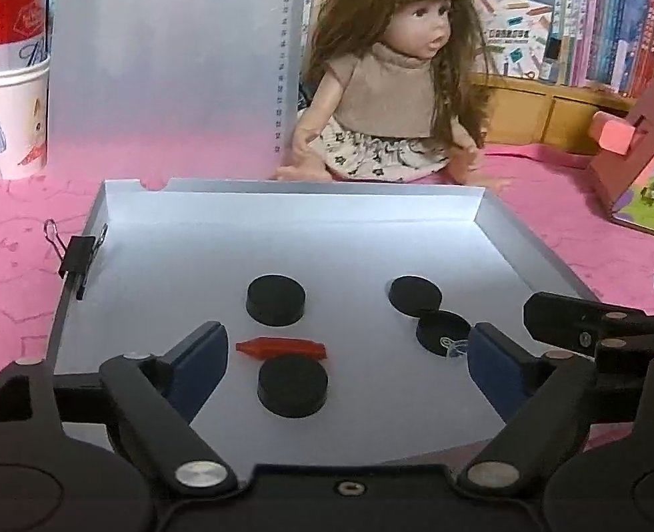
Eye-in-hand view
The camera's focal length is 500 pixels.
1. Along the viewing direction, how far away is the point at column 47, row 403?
About 7.6 centimetres
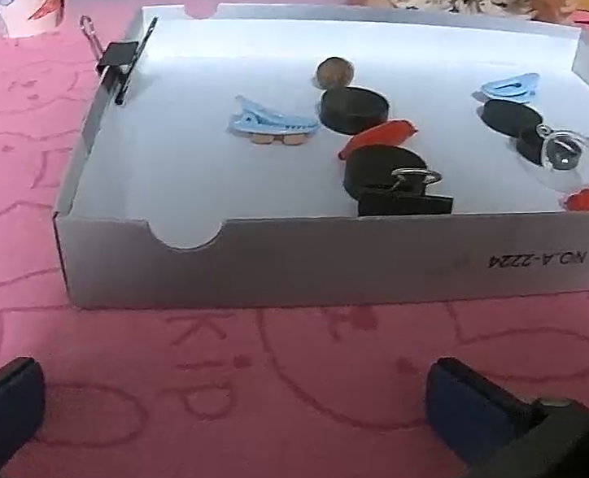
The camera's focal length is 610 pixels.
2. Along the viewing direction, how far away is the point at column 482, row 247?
About 17.9 centimetres
